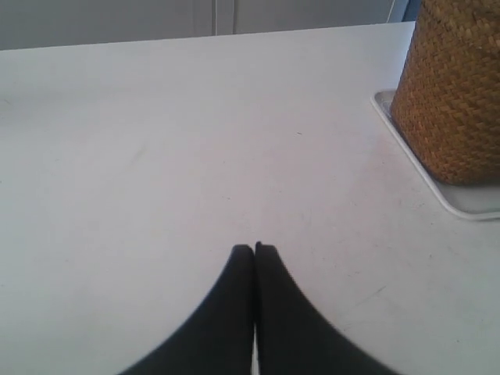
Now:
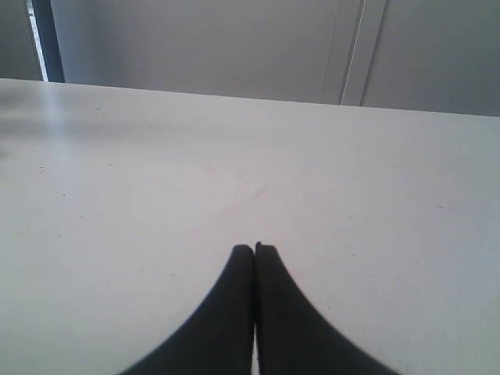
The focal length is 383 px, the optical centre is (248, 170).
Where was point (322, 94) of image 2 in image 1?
[195, 18]
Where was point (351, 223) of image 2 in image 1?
[228, 170]
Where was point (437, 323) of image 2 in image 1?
[296, 242]
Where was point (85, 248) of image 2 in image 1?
out of view
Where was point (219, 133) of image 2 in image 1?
[91, 94]
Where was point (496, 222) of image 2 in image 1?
[343, 140]
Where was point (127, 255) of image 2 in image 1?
[22, 254]
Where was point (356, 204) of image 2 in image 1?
[232, 149]
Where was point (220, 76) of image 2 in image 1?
[80, 12]
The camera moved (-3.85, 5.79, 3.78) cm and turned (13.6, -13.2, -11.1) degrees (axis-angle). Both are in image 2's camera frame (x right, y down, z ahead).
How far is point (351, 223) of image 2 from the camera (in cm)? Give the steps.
Same point in image 1: (228, 170)
Lens distortion: small
With the camera's turn undone = (228, 170) rotated by (-13.6, 13.2, 11.1) degrees = (309, 268)
Parallax in y = 268 - 223 = 45 px
Pixels from centre = 268 - 170 = 98 px
Depth = (focal length * move down - pixels from centre * move ahead) / parallax = (383 * 5.79 - 98 * 3.78) / 45 = (2217.57 - 370.44) / 45 = 1847.13 / 45 = 41.0 cm
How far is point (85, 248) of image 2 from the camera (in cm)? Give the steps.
Same point in image 1: out of view, so can't triangulate
Depth by eye ~ 34.3 cm
